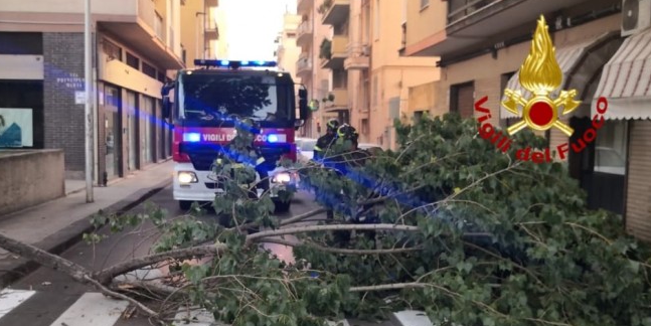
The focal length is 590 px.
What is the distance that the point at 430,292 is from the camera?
14.9ft

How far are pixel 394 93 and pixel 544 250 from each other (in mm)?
23028

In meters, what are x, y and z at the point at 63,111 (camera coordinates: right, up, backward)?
(-7.22, 1.43, -16.24)

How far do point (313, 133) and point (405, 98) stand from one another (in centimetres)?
3170

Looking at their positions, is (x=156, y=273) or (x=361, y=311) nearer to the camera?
(x=361, y=311)

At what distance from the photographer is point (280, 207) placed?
39.9 ft

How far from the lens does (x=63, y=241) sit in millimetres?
8272

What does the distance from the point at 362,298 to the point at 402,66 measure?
896 inches

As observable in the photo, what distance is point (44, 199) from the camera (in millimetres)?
12059

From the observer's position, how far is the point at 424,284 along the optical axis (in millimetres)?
4674

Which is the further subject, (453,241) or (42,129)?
(42,129)

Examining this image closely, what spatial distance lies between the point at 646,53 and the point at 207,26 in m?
46.7

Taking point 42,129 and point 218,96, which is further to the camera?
point 42,129

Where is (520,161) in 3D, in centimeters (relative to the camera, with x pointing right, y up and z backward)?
(183, 1, -551)

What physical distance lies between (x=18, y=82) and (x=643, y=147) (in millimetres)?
15392

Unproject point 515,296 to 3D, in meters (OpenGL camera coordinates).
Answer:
(1.40, -0.98, -4.34)

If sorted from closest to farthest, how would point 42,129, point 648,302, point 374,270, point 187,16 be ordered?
point 648,302, point 374,270, point 42,129, point 187,16

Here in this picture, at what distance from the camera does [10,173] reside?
408 inches

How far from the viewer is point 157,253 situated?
18.4ft

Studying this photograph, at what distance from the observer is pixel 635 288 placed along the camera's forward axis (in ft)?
14.6

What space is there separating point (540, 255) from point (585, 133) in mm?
6665

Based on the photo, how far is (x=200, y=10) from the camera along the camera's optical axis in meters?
41.7

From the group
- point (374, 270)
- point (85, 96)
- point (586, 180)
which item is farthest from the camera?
point (85, 96)
